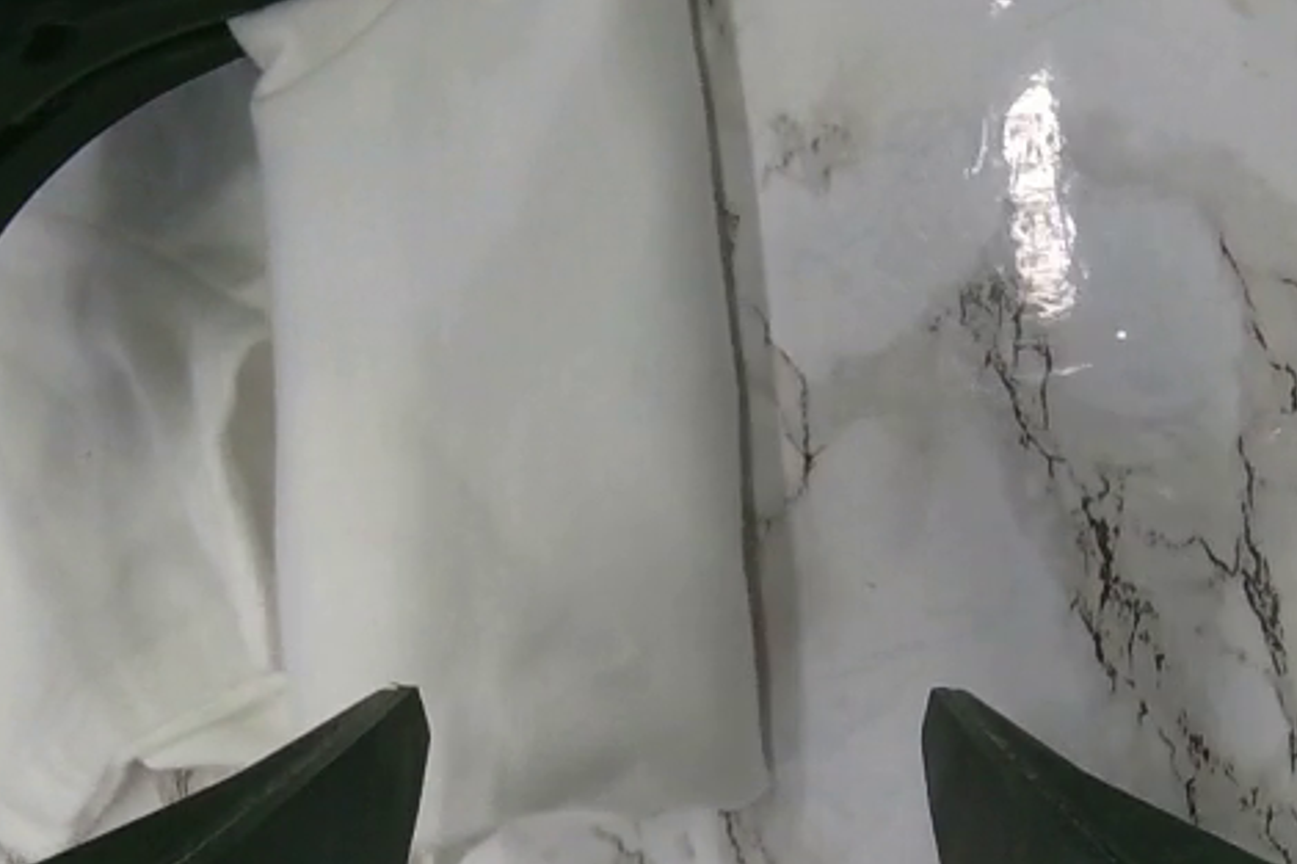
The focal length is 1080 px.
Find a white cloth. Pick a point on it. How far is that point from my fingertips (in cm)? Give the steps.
Where the fingertips would meet: pixel (667, 715), depth ≈ 14.9 cm
White cloth: pixel (514, 476), depth ≈ 17.3 cm
Forward = object depth − fingertip depth = 17.3 − 14.9 = 2.4 cm
Right of the fingertips ≈ -2.6 cm
Down from the fingertips ≈ -3.5 cm
Distance = √(forward² + right² + down²) = √(2.4² + (-2.6)² + (-3.5)²) = 5.0 cm
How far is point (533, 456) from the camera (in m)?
0.173
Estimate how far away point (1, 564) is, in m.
0.288
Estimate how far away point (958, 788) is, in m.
0.130
